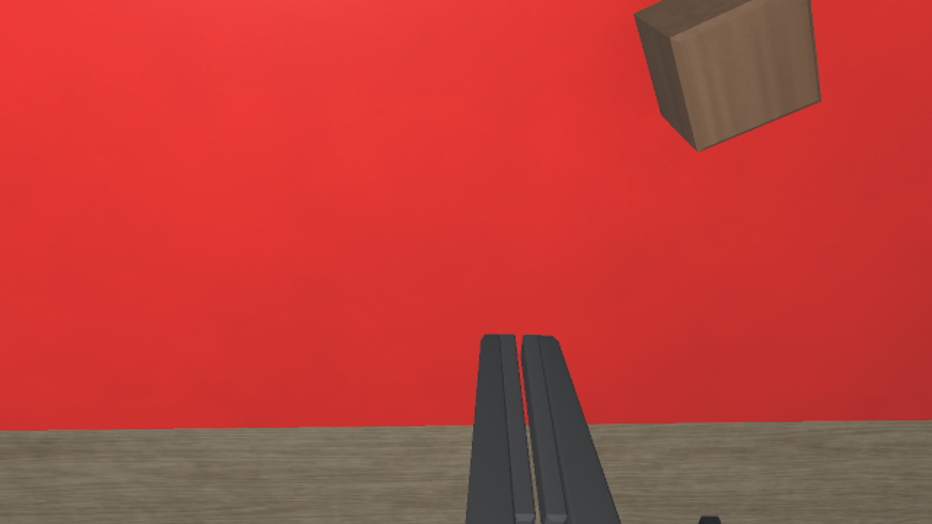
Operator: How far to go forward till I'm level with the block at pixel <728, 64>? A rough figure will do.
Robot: 7 cm more.
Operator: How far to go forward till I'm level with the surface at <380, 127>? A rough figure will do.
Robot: 9 cm more.
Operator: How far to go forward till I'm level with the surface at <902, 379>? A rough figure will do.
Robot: 10 cm more.
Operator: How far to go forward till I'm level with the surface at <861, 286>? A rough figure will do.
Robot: 10 cm more.
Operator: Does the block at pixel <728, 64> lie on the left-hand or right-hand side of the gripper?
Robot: That's right.
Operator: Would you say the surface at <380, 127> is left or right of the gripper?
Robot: I'd say left.
